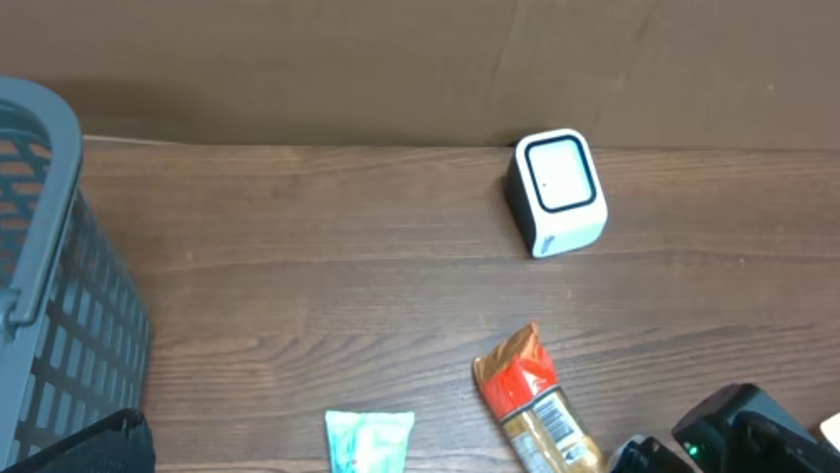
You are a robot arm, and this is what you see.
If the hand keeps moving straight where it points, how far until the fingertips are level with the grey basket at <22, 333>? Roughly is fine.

0.17 m.

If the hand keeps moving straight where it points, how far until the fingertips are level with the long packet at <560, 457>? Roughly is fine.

0.29 m.

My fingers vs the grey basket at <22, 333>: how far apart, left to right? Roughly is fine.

Left by 0.23 m.

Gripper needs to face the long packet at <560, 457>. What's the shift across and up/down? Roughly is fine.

Right by 0.12 m and down by 0.32 m.

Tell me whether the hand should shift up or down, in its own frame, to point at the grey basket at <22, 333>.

Down.

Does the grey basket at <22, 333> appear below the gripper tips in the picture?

No.

